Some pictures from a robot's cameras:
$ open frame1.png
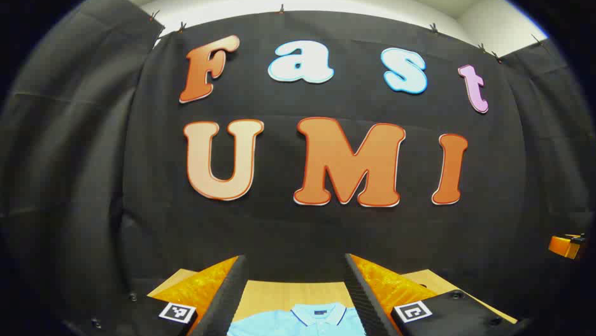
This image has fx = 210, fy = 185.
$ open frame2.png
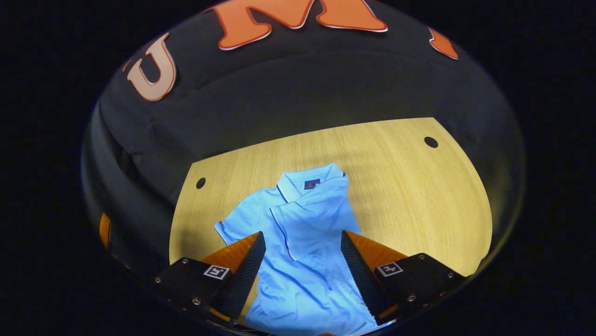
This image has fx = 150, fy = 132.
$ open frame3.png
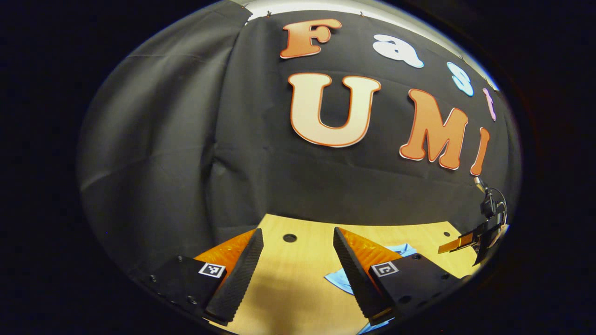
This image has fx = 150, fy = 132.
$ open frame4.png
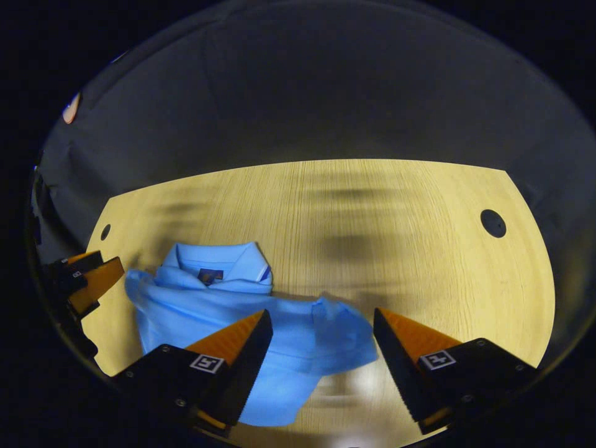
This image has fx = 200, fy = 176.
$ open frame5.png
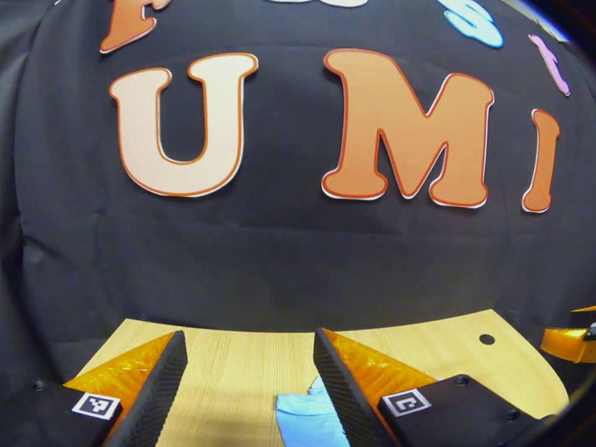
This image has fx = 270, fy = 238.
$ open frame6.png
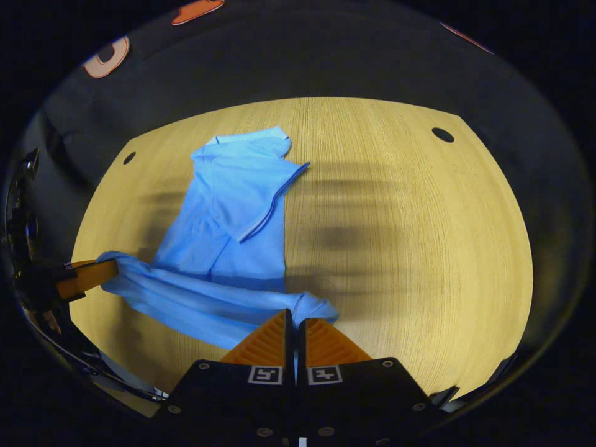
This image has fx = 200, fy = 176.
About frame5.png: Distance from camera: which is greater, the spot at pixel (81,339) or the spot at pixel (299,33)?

the spot at pixel (81,339)

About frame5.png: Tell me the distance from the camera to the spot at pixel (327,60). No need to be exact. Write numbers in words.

twenty-six centimetres

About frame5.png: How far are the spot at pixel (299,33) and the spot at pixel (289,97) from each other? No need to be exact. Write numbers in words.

eleven centimetres

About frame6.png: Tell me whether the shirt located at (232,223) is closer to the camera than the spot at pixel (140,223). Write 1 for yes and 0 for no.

1

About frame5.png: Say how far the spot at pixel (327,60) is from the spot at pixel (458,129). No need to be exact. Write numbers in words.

twenty centimetres

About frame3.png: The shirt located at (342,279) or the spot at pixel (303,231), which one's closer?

the shirt located at (342,279)

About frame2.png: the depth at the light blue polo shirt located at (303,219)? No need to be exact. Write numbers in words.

thirty-three centimetres

